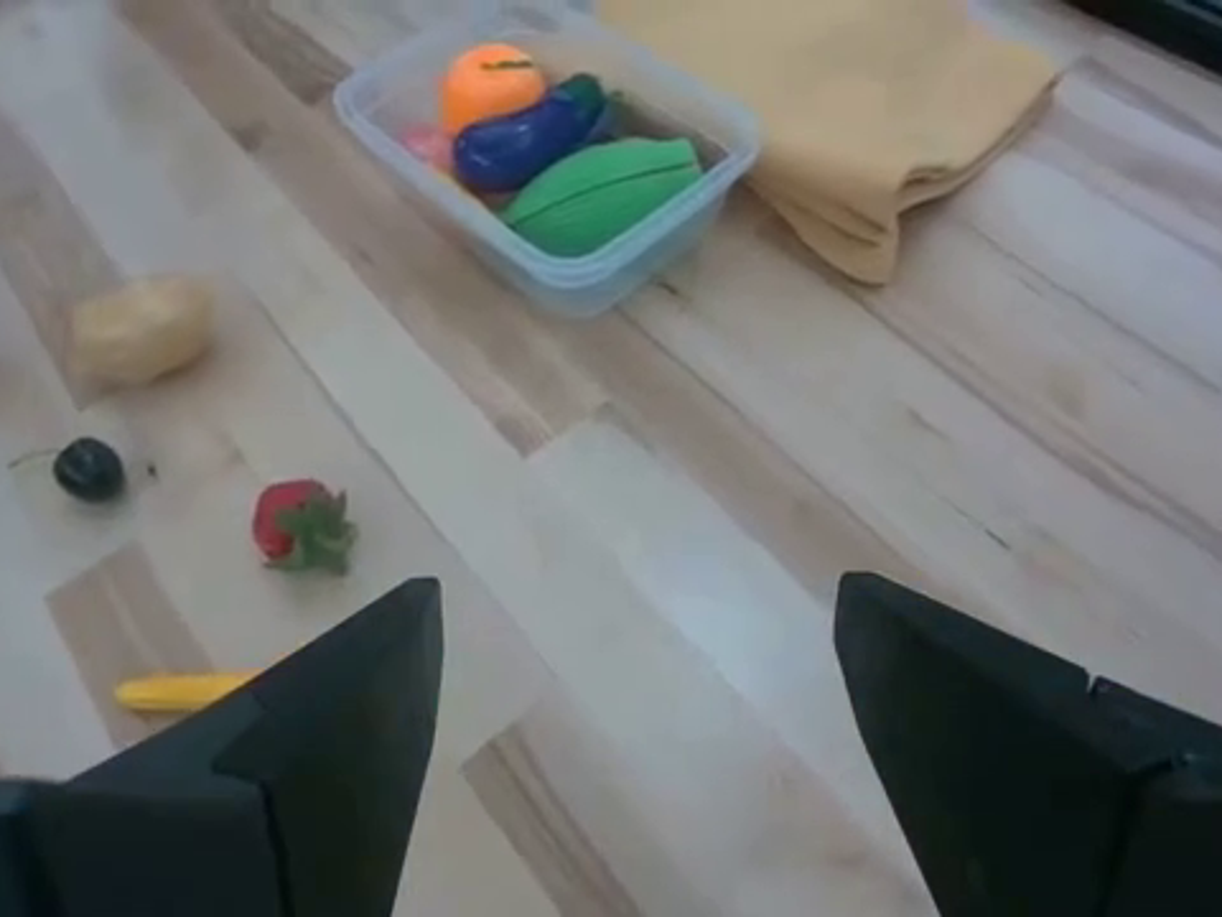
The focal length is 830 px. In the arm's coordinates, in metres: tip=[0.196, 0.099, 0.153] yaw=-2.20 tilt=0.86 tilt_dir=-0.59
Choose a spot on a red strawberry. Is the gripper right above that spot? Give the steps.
Red strawberry: at (301, 531)
Going straight down, the gripper lands at: (623, 789)
Error right in the image: about -0.112 m
Error up in the image: about 0.084 m
Image right, in the arm's axes = (cos(yaw), sin(yaw)) = (cos(-2.20), sin(-2.20)) = (-0.589, -0.808)
Image up, in the arm's axes = (-sin(yaw), cos(yaw)) = (0.808, -0.589)
Move = error right * image right + error up * image up = -0.112 * (-0.589, -0.808) + 0.084 * (0.808, -0.589) = (0.134, 0.041) m
New position = tip + move = (0.196, 0.099) + (0.134, 0.041) = (0.330, 0.140) m
Length of the move = sqrt(0.134^2 + 0.041^2) = 0.140 m
Lined up (within 0.02 m)? 0.140 >= 0.02, so no
